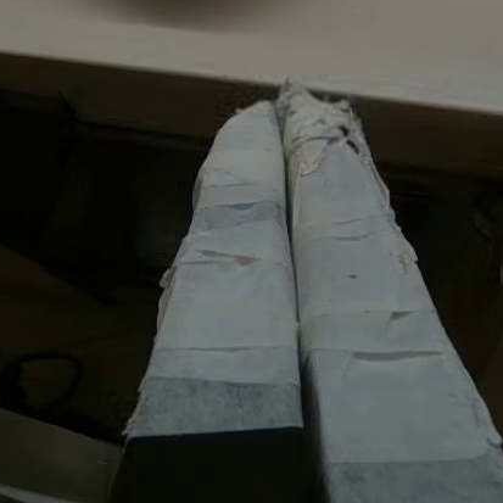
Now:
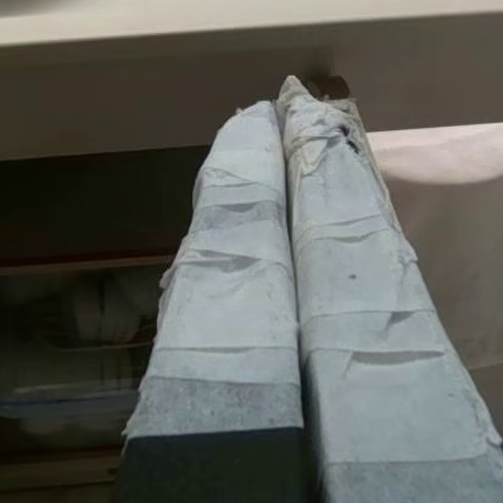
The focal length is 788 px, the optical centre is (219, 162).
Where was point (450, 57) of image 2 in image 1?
out of view
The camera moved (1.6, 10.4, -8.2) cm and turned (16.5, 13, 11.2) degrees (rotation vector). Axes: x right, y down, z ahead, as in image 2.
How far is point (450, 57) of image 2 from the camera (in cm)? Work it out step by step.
In image 1: out of view, so can't triangulate
Depth ≈ 36.8 cm
